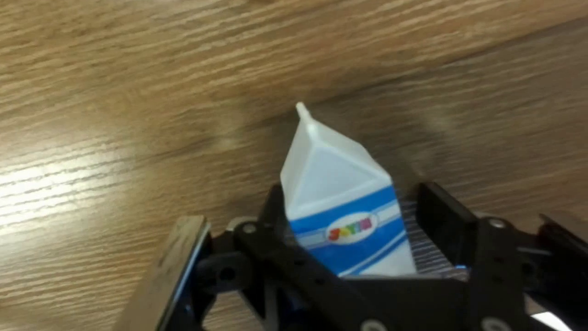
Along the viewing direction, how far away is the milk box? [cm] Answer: 12.8 centimeters.
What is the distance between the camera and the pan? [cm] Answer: Not in this picture.
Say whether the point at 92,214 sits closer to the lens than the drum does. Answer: Drum not visible.
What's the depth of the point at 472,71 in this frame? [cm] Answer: 13.6 centimeters.
